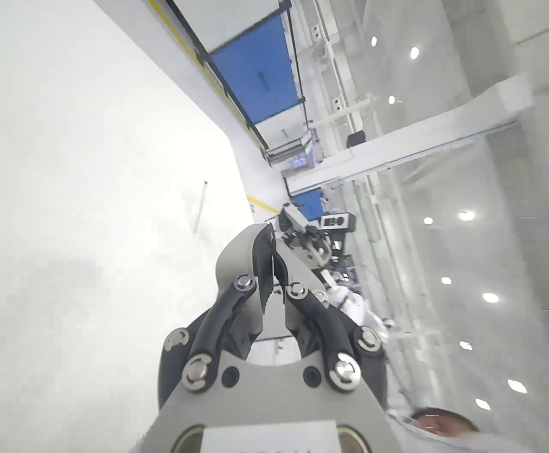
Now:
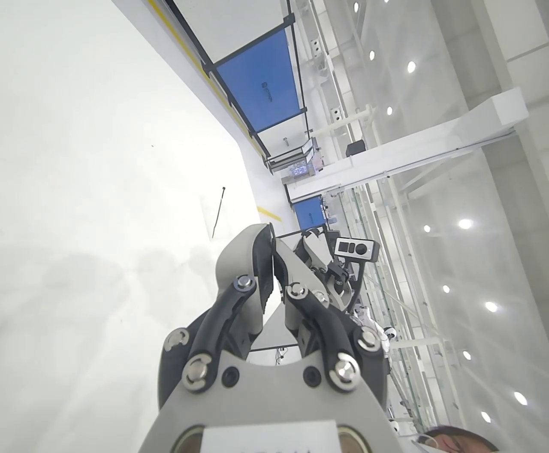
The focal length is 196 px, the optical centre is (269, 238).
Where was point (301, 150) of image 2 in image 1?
[300, 142]
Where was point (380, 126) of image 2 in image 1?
[381, 116]
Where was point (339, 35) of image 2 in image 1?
[339, 20]
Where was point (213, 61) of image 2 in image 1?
[208, 50]
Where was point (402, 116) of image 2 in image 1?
[404, 105]
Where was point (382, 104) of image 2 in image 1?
[383, 92]
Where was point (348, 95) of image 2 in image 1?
[349, 83]
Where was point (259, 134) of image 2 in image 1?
[256, 125]
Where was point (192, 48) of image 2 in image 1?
[186, 37]
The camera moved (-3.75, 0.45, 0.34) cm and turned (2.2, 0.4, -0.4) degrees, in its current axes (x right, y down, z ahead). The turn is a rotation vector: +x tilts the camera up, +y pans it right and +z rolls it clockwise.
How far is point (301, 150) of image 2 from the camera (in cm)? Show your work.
Same point in image 1: (300, 142)
Lens distortion: small
Without the rotation = (300, 142) rotated by (-2.2, -0.4, 0.4) degrees = (299, 151)
Disparity in x = 299 - 301 = -2 px, too small to triangulate
Depth: about 377.1 cm
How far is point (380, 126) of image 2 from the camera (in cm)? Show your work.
Same point in image 1: (381, 116)
Lens distortion: small
Without the rotation = (381, 116) rotated by (-2.2, -0.4, 0.4) degrees = (377, 127)
Disparity in x = 377 - 380 = -3 px, too small to triangulate
Depth: about 406.3 cm
